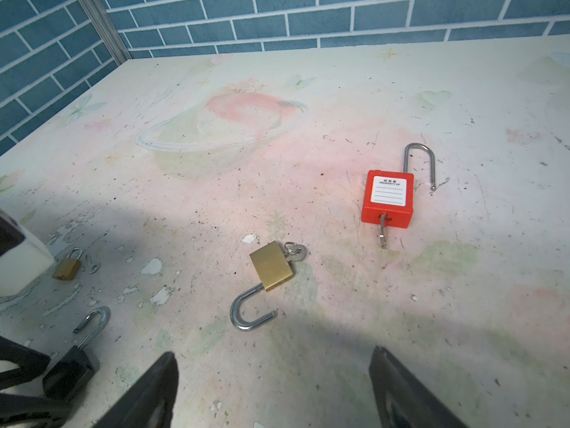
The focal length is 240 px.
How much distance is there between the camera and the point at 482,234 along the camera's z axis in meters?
0.20

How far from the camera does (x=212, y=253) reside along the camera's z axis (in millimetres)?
232

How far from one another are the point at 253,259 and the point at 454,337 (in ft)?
0.50

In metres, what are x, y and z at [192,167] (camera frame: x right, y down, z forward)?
(-0.124, -0.057, 0.317)

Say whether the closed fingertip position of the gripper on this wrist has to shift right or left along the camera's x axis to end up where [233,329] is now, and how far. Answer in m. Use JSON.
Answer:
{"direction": "left", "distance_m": 0.035}

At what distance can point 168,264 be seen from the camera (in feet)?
0.76

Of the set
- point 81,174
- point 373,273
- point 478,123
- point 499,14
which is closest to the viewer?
point 373,273

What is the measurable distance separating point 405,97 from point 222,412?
377mm

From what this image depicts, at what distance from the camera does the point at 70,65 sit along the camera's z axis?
0.57 m

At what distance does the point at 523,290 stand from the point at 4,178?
26.99 inches

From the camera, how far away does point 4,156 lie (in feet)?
1.43

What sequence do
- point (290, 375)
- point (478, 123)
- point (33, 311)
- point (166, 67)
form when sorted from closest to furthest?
point (290, 375)
point (33, 311)
point (478, 123)
point (166, 67)

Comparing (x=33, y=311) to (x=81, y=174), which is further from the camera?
(x=81, y=174)

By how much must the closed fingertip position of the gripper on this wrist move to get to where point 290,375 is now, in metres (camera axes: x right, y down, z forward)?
(0.010, 0.050, 0.071)

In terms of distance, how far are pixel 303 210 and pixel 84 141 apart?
429mm

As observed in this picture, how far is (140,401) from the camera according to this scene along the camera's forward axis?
0.06 metres

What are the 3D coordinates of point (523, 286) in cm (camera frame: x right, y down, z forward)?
(16.7, 4.8, 17.8)

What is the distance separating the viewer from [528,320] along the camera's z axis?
0.541 ft

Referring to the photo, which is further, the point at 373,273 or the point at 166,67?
the point at 166,67

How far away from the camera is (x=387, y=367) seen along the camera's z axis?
8.1 cm

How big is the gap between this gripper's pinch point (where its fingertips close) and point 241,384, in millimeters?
95

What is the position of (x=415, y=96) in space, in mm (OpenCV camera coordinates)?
(168, -142, 330)

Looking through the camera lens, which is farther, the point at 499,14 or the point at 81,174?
the point at 499,14

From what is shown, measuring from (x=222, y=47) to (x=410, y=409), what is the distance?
0.68 metres

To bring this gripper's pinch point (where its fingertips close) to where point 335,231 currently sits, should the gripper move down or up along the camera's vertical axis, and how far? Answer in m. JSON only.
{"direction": "up", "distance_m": 0.038}

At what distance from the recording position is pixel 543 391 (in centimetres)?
14.3

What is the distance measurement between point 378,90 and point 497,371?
0.32 metres
